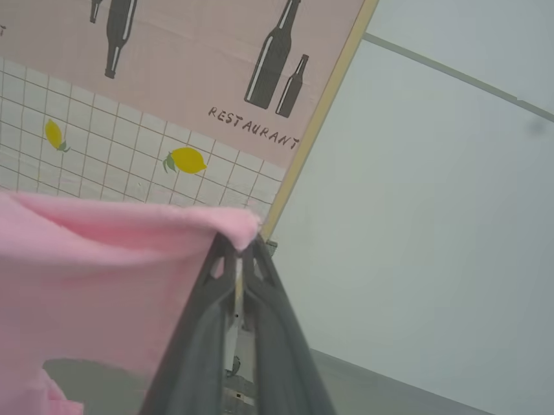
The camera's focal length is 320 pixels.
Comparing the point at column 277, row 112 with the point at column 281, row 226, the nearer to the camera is the point at column 277, row 112.
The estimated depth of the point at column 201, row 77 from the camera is 0.549 metres.
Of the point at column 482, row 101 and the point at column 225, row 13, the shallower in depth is the point at column 225, row 13.
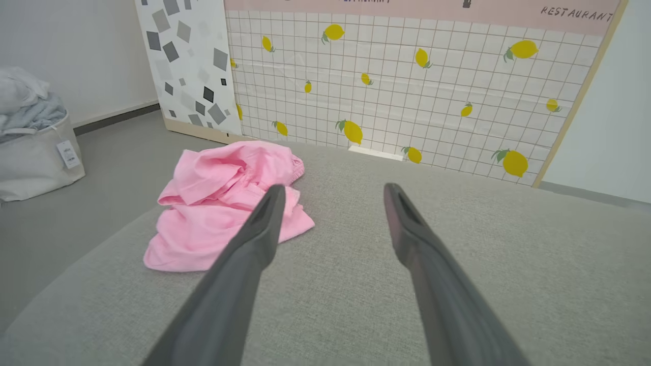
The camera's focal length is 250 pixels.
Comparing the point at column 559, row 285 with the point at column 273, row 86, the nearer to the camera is the point at column 559, row 285.
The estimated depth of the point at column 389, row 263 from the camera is 0.263 metres.
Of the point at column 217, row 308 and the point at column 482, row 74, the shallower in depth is the point at column 217, row 308.
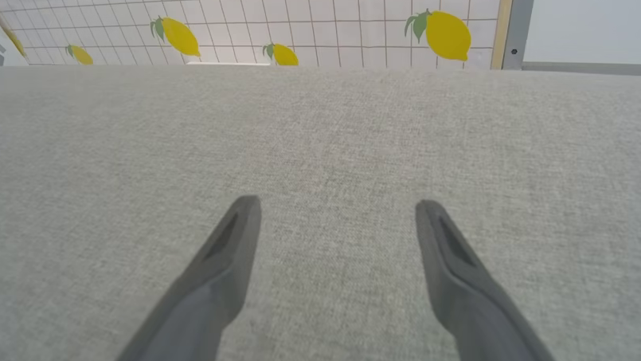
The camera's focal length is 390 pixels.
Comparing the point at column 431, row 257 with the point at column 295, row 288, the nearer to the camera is the point at column 431, row 257.
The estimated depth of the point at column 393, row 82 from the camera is 0.249 metres.
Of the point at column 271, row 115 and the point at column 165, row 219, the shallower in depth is the point at column 165, row 219.
